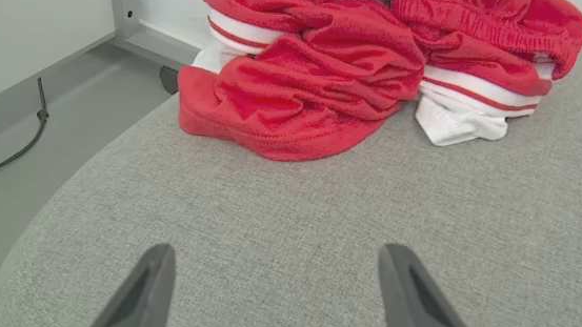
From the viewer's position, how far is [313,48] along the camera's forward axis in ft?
0.976

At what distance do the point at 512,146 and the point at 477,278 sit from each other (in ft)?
0.340

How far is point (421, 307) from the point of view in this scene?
0.282 ft

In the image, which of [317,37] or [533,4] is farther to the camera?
[533,4]

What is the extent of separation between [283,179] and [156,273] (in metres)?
0.193

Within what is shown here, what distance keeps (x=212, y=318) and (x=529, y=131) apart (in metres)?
0.227

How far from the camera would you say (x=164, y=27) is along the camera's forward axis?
2.992ft

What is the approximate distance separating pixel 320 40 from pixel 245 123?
63 mm

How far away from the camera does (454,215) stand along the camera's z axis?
27.1 cm

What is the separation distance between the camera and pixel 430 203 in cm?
27.6

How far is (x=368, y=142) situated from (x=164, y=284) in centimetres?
22.7

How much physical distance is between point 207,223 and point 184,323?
54 millimetres

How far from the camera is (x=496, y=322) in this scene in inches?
9.12

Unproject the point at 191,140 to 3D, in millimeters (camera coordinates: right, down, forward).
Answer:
(-61, -14, 312)

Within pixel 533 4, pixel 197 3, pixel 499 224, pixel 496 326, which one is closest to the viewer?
pixel 496 326

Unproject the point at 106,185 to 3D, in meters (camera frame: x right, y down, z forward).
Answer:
(-0.105, 0.013, 0.288)

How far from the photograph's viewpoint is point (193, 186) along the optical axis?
0.924ft

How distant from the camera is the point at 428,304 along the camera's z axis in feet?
0.288

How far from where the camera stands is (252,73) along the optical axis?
0.306 metres

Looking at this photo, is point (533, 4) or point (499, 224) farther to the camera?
point (533, 4)

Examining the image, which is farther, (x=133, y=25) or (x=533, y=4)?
(x=133, y=25)

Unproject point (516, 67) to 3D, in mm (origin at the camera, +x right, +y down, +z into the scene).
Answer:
(130, -55, 309)

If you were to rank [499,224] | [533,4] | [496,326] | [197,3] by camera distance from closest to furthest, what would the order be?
[496,326] < [499,224] < [533,4] < [197,3]
